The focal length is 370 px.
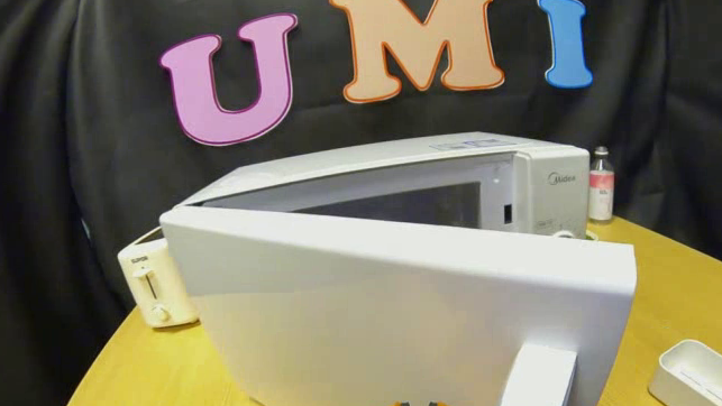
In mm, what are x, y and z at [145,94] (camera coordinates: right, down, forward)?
(-486, -290, 663)

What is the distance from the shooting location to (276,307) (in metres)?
0.197

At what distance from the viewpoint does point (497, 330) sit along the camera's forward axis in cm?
11.7

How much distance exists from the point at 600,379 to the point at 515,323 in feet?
0.151

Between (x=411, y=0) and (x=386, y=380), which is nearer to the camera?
(x=386, y=380)

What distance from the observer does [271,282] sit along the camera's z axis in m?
0.190

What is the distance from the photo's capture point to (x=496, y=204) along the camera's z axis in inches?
12.90

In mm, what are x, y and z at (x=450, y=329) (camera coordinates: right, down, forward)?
(34, 56, 128)

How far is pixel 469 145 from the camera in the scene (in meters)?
0.350

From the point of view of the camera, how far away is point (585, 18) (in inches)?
25.29

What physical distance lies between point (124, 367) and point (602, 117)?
1.099 metres

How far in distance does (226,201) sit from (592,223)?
0.696 metres

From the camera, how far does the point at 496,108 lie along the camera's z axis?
69.8 centimetres

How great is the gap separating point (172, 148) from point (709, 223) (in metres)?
1.398

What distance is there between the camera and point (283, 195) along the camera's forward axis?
0.988ft

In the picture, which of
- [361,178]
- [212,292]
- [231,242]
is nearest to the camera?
[231,242]

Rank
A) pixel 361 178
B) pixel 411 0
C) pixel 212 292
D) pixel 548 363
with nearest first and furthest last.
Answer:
pixel 548 363 < pixel 212 292 < pixel 361 178 < pixel 411 0

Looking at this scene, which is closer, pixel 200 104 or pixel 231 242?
pixel 231 242

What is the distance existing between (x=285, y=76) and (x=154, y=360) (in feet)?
2.012

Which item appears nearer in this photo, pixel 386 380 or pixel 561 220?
pixel 386 380

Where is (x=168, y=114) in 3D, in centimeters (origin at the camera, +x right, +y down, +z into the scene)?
(-42.0, -23.0, 68.2)

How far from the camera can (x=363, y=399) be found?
0.182 metres

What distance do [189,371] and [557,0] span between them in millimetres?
1077
